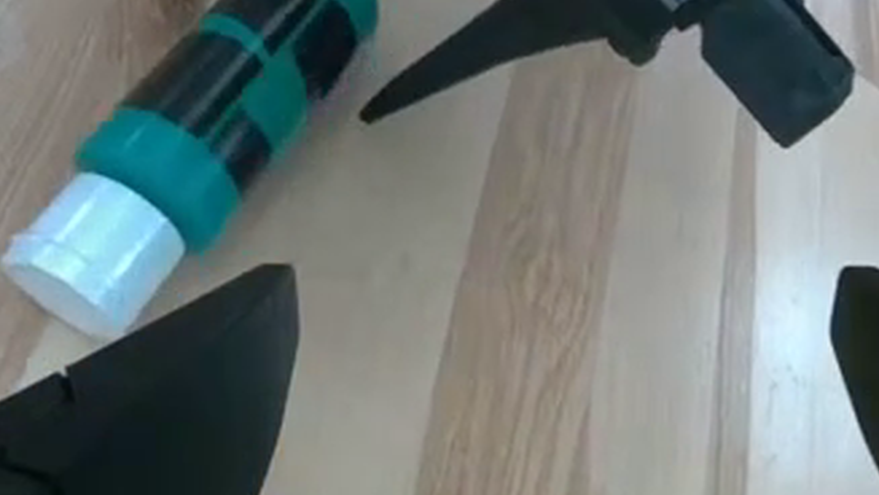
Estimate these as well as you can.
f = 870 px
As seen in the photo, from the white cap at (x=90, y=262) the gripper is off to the right.
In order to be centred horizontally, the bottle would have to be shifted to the right.
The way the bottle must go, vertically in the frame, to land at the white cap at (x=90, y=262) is down.
